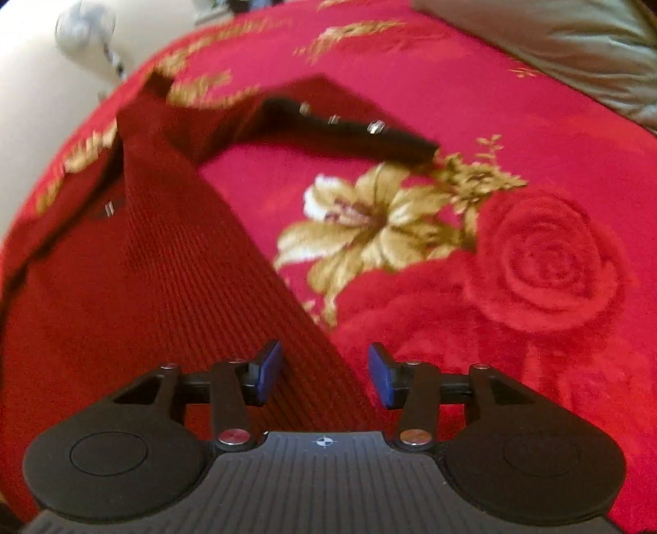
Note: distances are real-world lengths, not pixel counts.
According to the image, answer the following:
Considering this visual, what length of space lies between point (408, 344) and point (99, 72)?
2.409m

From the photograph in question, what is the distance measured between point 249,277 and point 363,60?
0.434m

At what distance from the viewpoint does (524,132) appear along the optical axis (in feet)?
0.850

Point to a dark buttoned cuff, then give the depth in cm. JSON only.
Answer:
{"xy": [361, 131], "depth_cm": 23.9}

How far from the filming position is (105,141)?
48.6cm

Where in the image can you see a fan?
(86, 32)

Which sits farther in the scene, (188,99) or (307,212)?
(188,99)

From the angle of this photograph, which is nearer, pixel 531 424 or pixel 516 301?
pixel 531 424

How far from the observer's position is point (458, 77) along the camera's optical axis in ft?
1.125

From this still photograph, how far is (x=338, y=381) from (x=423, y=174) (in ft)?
0.606

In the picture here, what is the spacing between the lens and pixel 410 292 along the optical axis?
7.39 inches

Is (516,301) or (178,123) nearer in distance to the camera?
(516,301)

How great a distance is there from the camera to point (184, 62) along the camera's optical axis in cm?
67.2

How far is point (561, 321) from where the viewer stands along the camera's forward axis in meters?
0.155

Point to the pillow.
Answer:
(566, 44)

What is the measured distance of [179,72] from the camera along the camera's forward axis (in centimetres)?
61.2

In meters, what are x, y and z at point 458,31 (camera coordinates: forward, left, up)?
(0.477, -0.300, 0.541)

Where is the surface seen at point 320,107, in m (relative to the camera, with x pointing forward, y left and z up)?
(0.254, 0.003, 0.154)

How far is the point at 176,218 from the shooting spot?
212mm

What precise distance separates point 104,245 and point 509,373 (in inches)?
14.68
